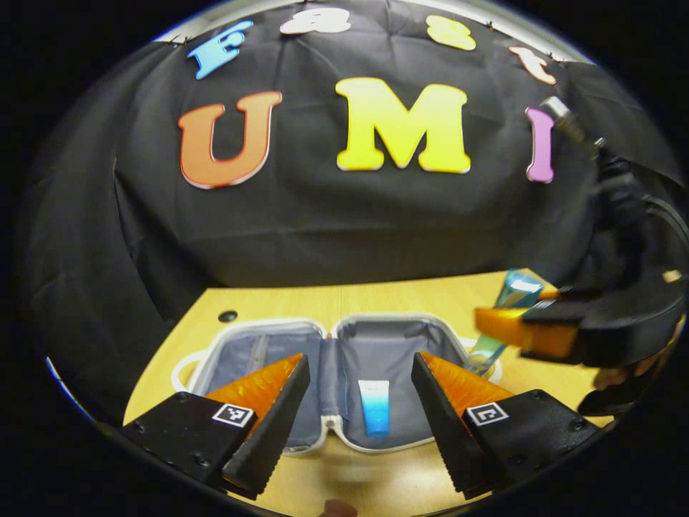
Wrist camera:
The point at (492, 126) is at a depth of 418 millimeters.
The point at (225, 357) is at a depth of 305 millimeters.
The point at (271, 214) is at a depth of 520 millimeters.
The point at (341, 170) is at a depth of 487 millimeters.
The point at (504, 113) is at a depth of 393 millimeters.
